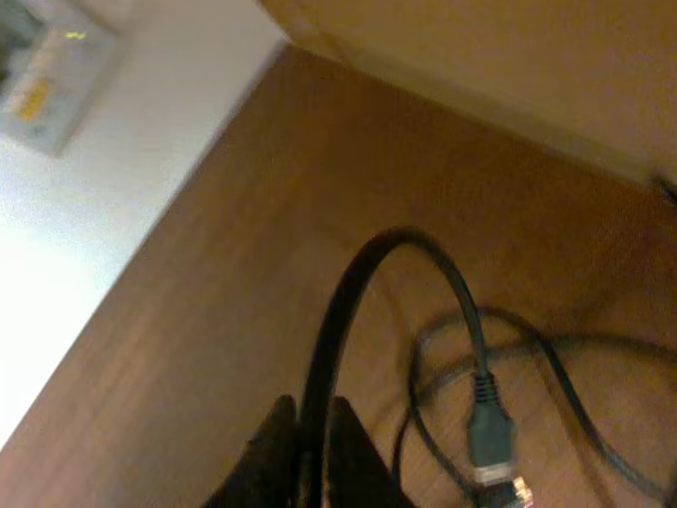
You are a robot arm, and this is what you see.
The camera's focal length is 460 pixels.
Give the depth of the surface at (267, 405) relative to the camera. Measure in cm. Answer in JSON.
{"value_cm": 38}

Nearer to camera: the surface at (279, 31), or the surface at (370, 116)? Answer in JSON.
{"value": "surface at (370, 116)"}

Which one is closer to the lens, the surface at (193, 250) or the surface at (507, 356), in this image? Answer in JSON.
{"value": "surface at (507, 356)"}

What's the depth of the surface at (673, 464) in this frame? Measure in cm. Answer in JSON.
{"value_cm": 25}

